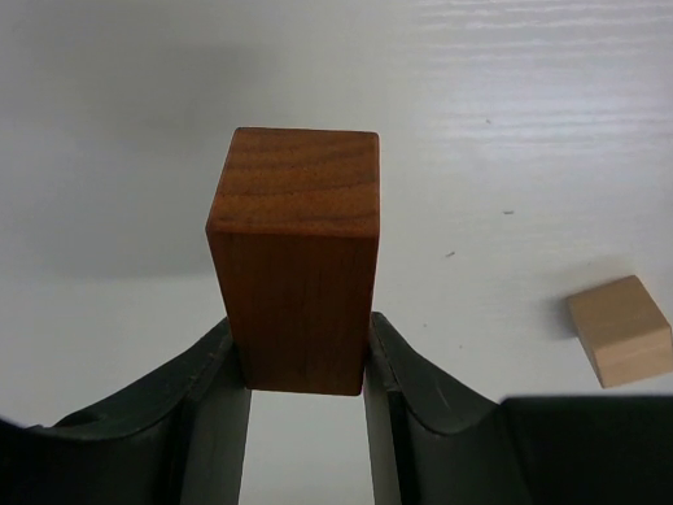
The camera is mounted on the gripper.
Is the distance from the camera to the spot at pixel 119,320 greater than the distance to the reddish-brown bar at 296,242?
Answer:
Yes
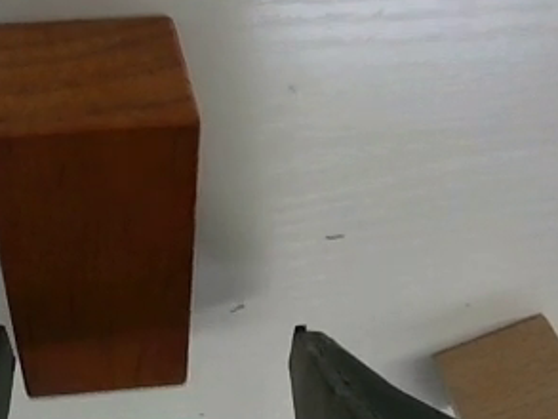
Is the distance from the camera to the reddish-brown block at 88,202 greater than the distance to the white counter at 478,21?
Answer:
No
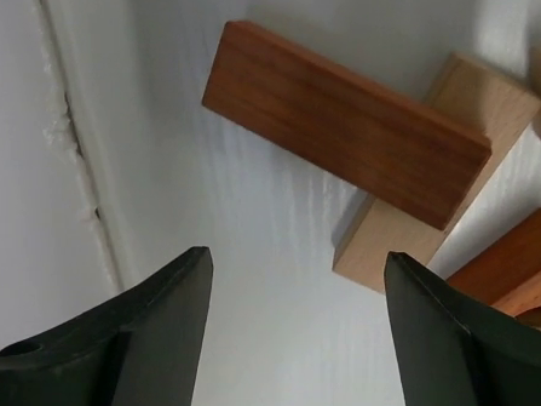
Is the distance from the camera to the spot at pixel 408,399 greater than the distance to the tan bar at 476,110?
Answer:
No
